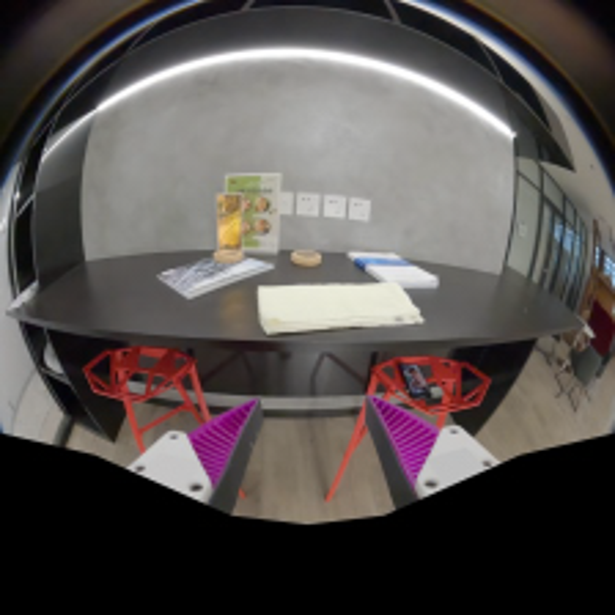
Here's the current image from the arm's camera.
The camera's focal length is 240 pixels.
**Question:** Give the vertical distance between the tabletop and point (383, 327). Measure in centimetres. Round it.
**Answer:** Its height is 0 cm.

